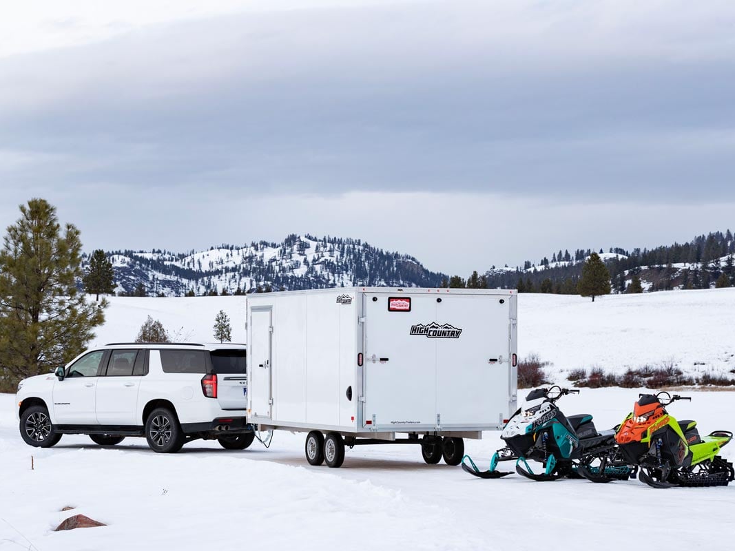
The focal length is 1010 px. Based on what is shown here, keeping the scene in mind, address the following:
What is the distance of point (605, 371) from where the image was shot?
60.7 meters

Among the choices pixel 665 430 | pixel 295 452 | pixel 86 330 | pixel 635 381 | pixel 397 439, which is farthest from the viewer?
pixel 635 381

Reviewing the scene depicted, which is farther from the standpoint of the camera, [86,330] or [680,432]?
[86,330]

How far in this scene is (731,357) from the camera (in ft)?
207

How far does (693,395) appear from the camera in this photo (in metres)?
38.4

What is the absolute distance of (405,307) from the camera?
15.8 meters

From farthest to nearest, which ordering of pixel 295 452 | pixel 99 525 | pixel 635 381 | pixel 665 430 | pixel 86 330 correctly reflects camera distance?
pixel 635 381 → pixel 86 330 → pixel 295 452 → pixel 665 430 → pixel 99 525

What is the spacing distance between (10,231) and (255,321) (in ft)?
92.9

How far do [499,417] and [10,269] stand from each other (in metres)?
31.2

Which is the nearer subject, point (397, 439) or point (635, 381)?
point (397, 439)

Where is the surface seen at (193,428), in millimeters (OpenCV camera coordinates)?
(-3102, 2739, 18062)

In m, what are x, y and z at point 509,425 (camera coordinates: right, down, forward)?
(2.08, 2.21, 14.89)

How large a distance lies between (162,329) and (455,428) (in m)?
45.4

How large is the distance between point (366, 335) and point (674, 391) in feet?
108

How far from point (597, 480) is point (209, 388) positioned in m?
7.21

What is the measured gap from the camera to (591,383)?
182 ft

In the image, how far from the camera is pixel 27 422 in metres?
19.7

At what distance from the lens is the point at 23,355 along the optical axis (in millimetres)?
42256

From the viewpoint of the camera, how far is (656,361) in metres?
64.4

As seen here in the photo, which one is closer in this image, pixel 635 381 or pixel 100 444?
pixel 100 444

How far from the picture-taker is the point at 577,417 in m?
15.1

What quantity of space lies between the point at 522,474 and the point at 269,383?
4.82 meters

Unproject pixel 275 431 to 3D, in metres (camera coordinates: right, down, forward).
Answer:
(-2.44, 4.12, 26.71)
